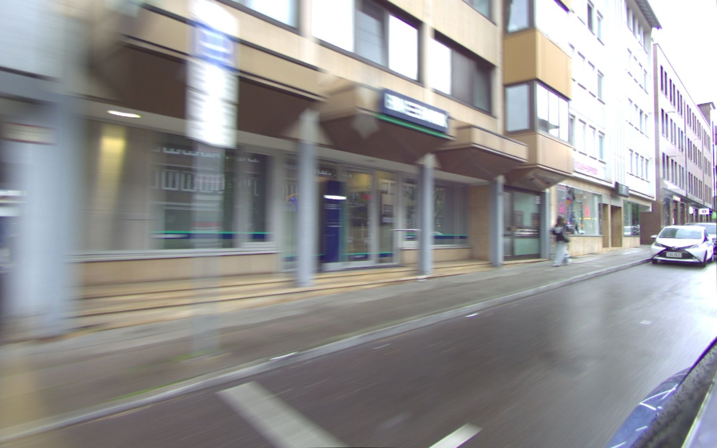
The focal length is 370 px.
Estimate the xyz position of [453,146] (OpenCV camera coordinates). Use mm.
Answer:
(2433, -1729, 9068)

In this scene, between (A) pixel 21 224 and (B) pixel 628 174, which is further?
(B) pixel 628 174

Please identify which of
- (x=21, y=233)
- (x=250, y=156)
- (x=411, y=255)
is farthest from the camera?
(x=411, y=255)

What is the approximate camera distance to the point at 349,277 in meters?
7.77

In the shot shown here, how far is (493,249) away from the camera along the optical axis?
11641mm

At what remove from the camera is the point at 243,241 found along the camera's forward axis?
23.3 feet

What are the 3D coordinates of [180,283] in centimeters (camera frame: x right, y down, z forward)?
(-276, 98, 592)

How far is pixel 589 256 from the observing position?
14.4m

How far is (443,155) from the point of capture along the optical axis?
941cm

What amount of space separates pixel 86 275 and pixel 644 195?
2860cm

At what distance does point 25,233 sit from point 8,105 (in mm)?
1499

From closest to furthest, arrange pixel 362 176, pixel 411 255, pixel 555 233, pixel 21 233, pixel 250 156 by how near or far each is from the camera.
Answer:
1. pixel 21 233
2. pixel 250 156
3. pixel 411 255
4. pixel 362 176
5. pixel 555 233

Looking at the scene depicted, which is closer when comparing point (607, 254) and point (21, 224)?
point (21, 224)

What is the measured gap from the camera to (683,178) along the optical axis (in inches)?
1280

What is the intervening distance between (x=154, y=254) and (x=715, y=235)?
19.7 metres

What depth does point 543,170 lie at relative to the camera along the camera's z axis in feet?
39.3

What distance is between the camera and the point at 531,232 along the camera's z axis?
523 inches

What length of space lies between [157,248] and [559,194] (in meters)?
14.0

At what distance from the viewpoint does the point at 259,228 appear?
25.9 ft

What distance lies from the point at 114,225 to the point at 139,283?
3.14ft

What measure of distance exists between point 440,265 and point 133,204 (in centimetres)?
714

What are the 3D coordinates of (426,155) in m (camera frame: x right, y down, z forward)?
(1.81, -1.53, 9.18)

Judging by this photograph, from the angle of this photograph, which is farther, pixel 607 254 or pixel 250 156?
pixel 607 254
